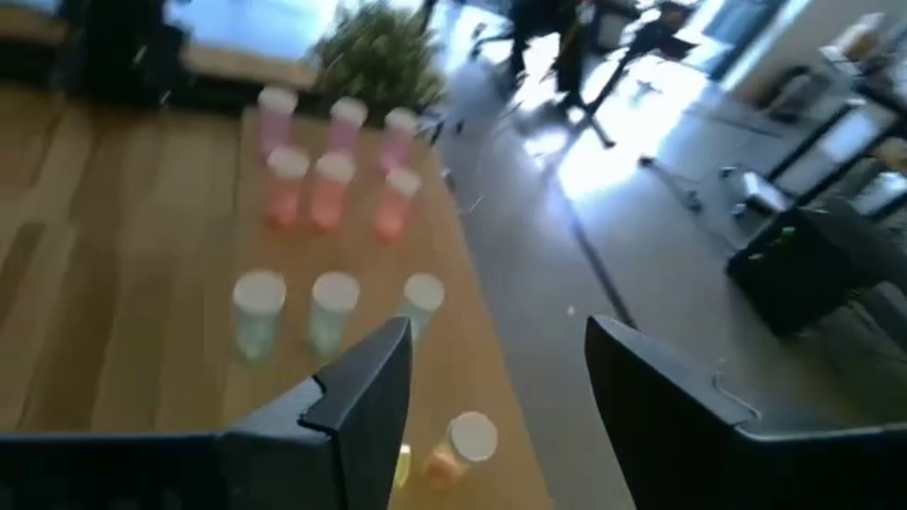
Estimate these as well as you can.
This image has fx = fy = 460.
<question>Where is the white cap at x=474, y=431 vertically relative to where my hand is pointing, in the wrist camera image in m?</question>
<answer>0.119 metres down</answer>
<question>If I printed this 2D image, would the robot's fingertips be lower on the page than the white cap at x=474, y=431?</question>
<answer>no</answer>
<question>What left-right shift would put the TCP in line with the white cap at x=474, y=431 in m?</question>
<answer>0.005 metres to the left</answer>
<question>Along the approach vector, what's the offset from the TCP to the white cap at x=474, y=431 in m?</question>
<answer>~0.101 metres</answer>
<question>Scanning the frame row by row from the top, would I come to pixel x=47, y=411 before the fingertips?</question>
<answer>no</answer>
